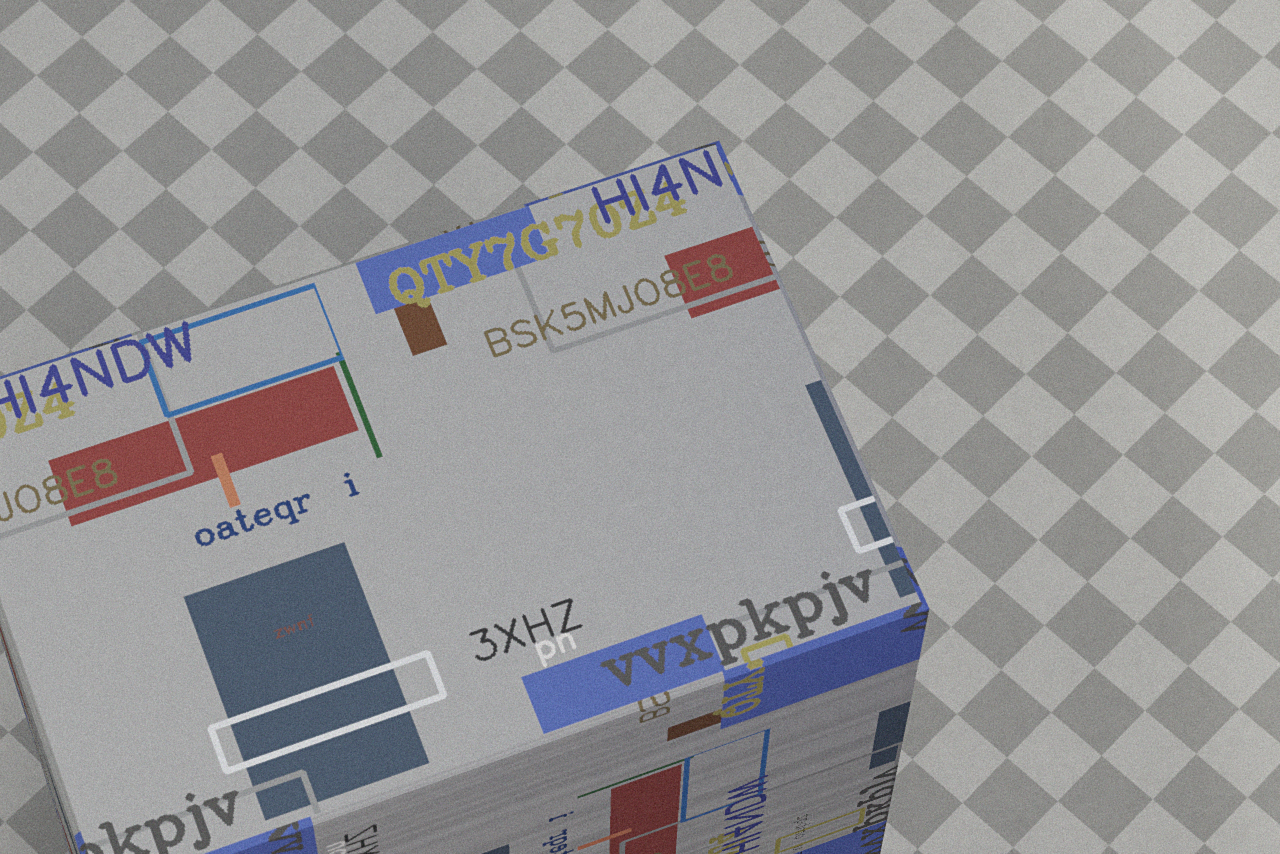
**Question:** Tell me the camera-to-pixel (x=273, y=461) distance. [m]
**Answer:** 0.460 meters.

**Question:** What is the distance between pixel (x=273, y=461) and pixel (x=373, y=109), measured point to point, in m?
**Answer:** 0.218 meters.

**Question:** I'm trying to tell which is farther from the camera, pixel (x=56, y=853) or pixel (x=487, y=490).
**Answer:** Pixel (x=56, y=853).

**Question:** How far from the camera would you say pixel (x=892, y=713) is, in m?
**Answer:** 0.480 meters.

